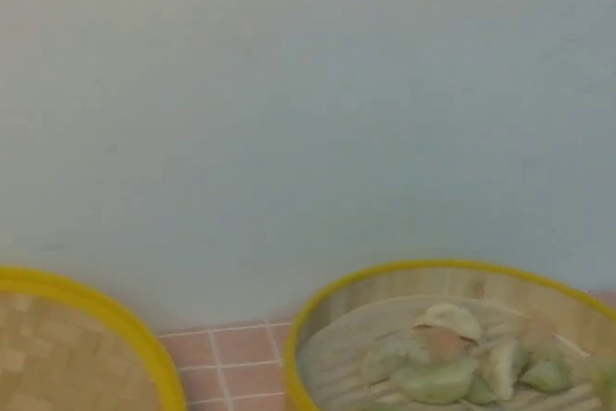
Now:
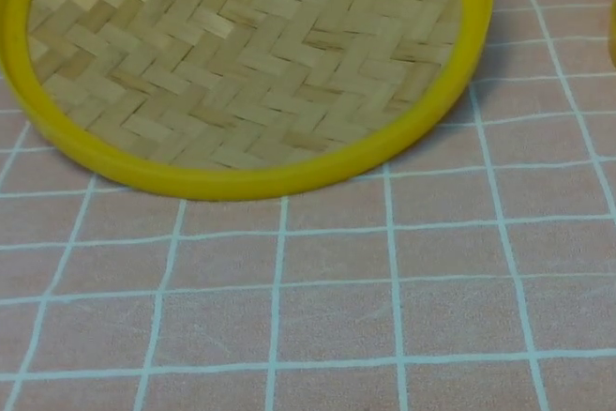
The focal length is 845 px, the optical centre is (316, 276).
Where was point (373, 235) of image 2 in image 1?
out of view
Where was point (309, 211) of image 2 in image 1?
out of view
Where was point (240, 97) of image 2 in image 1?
out of view
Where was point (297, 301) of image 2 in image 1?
out of view
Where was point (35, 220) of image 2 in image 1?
out of view
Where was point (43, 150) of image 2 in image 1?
out of view
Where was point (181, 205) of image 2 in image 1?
out of view
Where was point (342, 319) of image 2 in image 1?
out of view
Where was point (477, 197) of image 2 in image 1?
out of view
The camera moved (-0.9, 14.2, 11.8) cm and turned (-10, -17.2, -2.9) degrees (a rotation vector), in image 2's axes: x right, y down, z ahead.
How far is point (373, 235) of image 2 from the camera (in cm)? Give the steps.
In image 1: out of view, so can't triangulate
Depth by eye ≈ 36.9 cm
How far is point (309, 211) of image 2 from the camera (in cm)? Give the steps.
In image 1: out of view, so can't triangulate
Depth by eye ≈ 38.5 cm
